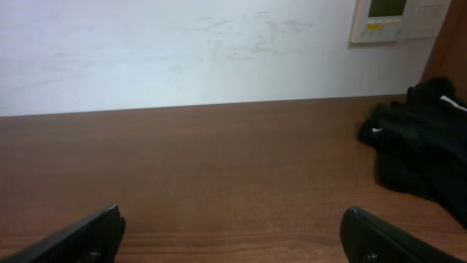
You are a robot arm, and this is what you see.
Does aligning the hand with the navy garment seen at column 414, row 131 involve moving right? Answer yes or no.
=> Yes
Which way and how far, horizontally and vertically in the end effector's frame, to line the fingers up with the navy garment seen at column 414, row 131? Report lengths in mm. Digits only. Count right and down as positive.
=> (311, 96)
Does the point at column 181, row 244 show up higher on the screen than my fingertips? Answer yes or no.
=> No
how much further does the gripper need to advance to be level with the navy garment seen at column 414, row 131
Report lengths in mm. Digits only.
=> 297
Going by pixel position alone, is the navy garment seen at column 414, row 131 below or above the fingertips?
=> Above
